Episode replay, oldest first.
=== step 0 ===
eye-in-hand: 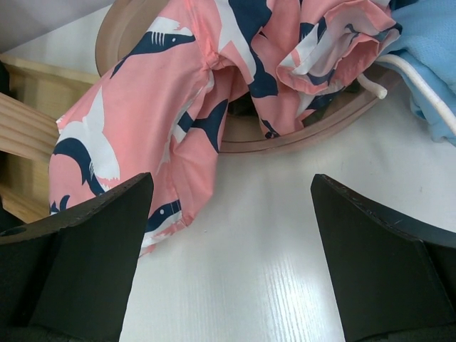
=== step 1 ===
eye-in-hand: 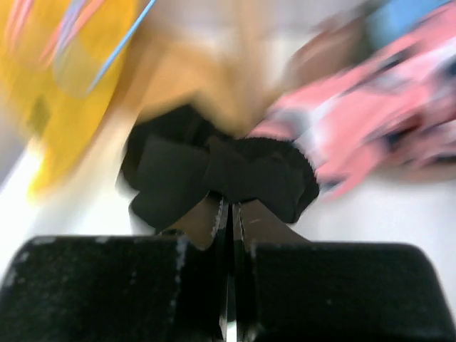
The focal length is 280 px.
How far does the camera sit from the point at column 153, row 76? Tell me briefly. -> Close to 0.701 meters.
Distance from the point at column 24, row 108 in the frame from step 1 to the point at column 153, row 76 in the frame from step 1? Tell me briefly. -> I get 0.322 meters.
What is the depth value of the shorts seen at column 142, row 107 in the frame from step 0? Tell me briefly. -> Its depth is about 0.204 meters.
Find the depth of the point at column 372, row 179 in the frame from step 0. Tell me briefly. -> 0.300 meters, roughly.
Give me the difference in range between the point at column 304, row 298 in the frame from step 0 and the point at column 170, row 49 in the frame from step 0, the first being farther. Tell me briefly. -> Looks like 0.094 meters.
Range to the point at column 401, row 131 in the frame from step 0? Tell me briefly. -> Somewhere near 0.304 meters.
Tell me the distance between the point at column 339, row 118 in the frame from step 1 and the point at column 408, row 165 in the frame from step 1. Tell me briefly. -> About 0.132 meters.
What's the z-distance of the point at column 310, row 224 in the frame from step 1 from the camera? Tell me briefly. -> 0.476 meters from the camera.
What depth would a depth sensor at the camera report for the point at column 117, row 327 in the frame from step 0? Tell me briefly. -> It's 0.109 meters away.
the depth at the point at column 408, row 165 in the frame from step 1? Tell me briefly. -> 0.394 meters from the camera.
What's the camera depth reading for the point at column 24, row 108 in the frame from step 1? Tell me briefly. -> Somewhere near 0.444 meters.
